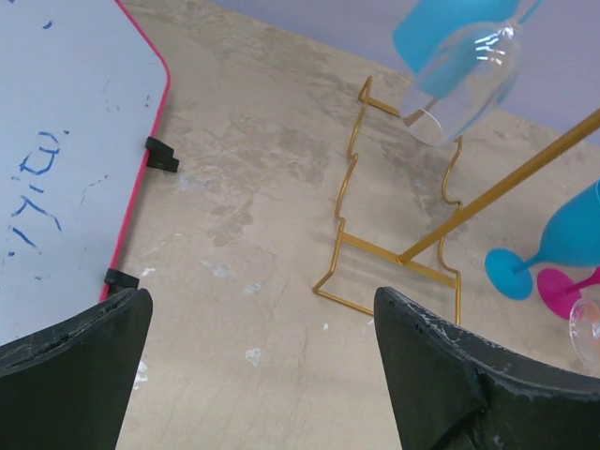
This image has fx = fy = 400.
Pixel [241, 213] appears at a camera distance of 0.46 meters.
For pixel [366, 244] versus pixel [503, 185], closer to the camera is pixel [503, 185].
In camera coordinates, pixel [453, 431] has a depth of 0.08 meters.
